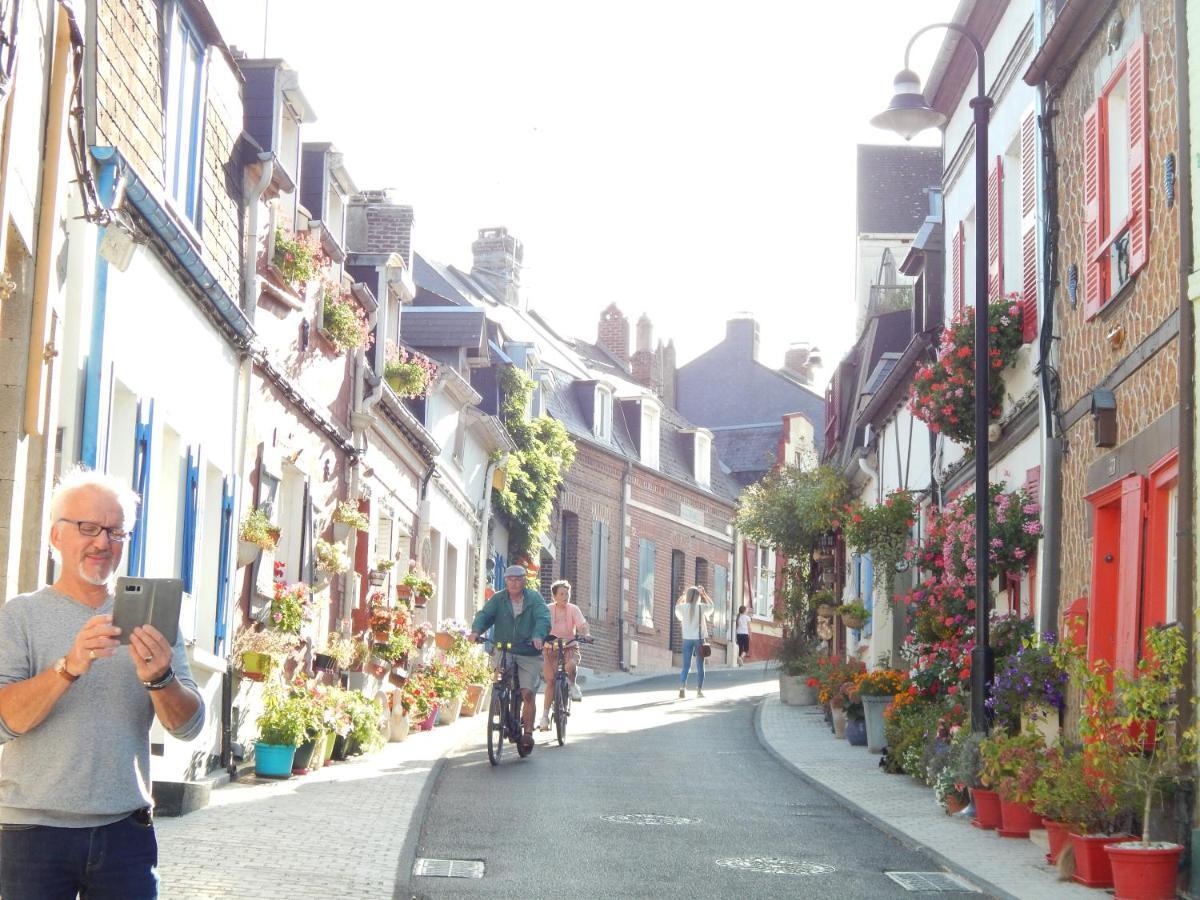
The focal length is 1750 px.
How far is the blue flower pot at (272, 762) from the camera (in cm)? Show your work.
Opposite edges: (254, 750), (296, 750)
Real span ~ 32.1 cm
Span in the image = 296 - 254 = 42 px
Depth = focal length * real span / span in the image = 1750 * 32.1 / 42 = 1337.5 cm
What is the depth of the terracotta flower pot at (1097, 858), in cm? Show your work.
Opposite edges: (1069, 838), (1127, 838)
Real span ~ 29.4 cm
Span in the image = 1127 - 1069 = 58 px
Depth = focal length * real span / span in the image = 1750 * 29.4 / 58 = 887.1 cm
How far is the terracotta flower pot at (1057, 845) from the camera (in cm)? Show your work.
Opposite edges: (1051, 820), (1055, 864)
Real span ~ 23.9 cm
Span in the image = sqrt((1055 - 1051)**2 + (864 - 820)**2) = 44 px
Depth = focal length * real span / span in the image = 1750 * 23.9 / 44 = 950.6 cm
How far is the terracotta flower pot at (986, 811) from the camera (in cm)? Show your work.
Opposite edges: (984, 788), (989, 829)
Real span ~ 26.5 cm
Span in the image = sqrt((989 - 984)**2 + (829 - 788)**2) = 41 px
Depth = focal length * real span / span in the image = 1750 * 26.5 / 41 = 1131.1 cm
